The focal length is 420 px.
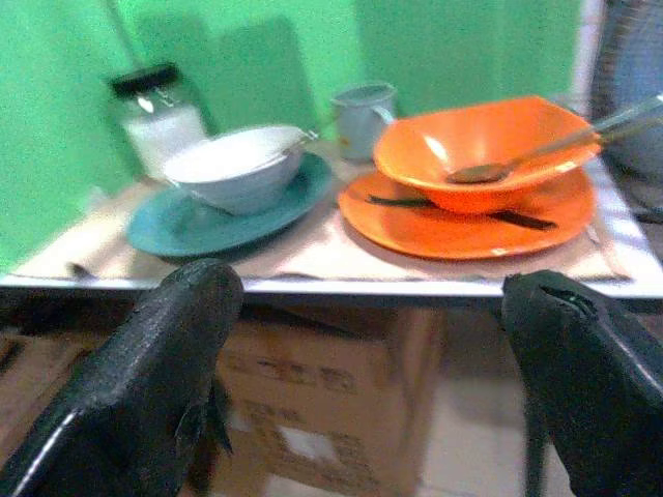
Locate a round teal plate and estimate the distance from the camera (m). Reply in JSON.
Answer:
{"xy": [196, 224], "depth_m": 0.466}

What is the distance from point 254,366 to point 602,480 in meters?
0.635

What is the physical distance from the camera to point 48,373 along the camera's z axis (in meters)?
0.591

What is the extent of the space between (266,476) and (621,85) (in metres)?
0.948

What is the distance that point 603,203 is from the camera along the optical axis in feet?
1.170

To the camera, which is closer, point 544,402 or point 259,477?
point 544,402

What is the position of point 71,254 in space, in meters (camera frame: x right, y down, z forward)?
(-0.311, 0.005, 0.491)

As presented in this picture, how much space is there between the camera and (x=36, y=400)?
55.9 cm

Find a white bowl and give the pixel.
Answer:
(232, 166)

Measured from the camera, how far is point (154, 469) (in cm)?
6.5

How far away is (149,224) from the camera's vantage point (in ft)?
1.521

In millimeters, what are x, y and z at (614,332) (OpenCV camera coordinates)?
(45, 13, 68)

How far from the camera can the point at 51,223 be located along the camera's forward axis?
53.5cm

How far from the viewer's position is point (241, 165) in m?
0.514

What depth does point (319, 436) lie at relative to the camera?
74.9 centimetres

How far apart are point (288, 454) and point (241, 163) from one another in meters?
0.599

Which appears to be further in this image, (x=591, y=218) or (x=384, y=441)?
(x=384, y=441)

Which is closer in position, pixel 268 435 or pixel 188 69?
pixel 188 69

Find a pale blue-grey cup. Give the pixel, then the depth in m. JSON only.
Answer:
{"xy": [364, 116], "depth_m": 0.481}

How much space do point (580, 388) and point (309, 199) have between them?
0.378 metres
